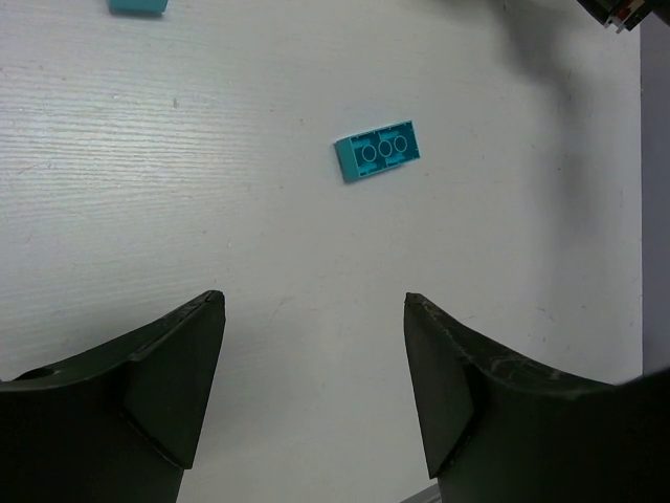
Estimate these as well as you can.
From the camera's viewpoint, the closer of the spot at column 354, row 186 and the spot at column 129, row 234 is the spot at column 129, row 234.
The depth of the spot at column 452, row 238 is thirty-nine centimetres.
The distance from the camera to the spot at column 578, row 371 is fifty-one centimetres.
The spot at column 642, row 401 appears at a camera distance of four centimetres.
